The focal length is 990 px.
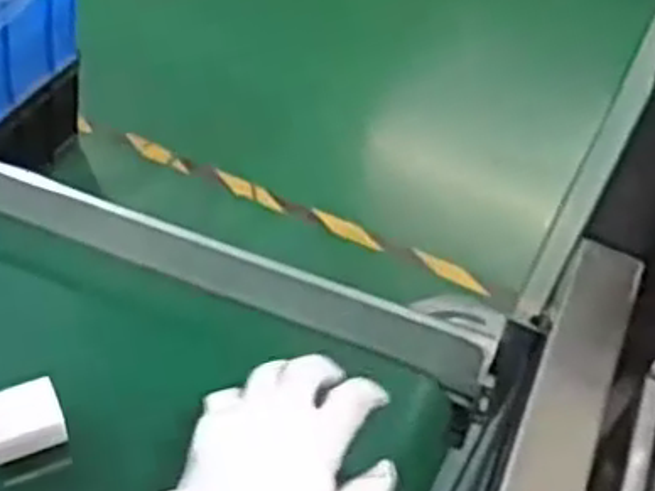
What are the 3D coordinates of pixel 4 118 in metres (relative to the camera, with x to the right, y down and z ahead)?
(-0.635, -0.248, 1.901)

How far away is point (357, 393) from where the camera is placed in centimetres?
53.7

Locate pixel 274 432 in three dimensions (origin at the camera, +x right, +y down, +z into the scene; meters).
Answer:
(-0.028, 0.096, 0.514)

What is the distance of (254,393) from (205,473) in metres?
0.056

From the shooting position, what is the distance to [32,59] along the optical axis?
1900 millimetres

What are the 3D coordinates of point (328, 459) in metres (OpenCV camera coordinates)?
(0.000, 0.108, 0.505)

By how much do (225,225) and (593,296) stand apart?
149.7 centimetres

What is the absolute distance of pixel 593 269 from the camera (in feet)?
2.185

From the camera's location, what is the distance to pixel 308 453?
1.660 feet

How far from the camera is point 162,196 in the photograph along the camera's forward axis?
212.8cm

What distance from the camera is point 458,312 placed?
2.332 ft

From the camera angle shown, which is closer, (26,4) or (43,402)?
(43,402)

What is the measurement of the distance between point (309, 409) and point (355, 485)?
0.046 metres

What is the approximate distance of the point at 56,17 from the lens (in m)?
1.893

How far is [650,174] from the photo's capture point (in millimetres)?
662

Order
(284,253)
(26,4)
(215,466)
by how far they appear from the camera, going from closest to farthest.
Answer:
(215,466)
(26,4)
(284,253)

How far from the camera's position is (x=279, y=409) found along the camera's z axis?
0.526m

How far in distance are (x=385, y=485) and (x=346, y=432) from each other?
0.157 feet

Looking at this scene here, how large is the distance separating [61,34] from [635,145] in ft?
5.036

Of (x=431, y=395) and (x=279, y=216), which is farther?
(x=279, y=216)

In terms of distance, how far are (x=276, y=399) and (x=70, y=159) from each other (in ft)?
5.947

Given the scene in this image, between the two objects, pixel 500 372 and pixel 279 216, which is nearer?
pixel 500 372

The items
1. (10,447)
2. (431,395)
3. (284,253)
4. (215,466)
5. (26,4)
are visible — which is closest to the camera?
(215,466)
